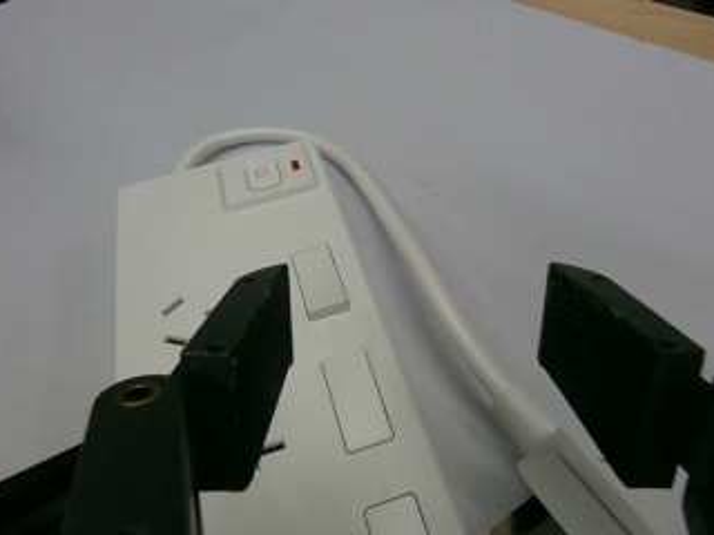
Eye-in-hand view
Input: How far would I have to move to get from the surface at <257, 197> to the surface at <545, 215> in a straight line (millimetres)?
Output: 120 mm
Input: What distance is the surface at <650, 170> from the camera at (millimetres)?
Output: 214 mm
Input: In the actual world, the surface at <440, 371> is how far from the surface at <650, 170> (millimetres)?
Output: 140 mm
Input: Who's farther from the camera here, the surface at <440, 371> or the surface at <545, 215>?
Output: the surface at <545, 215>
Input: Report the depth value at the surface at <614, 411>. I need it in millimetres.
Output: 78 mm
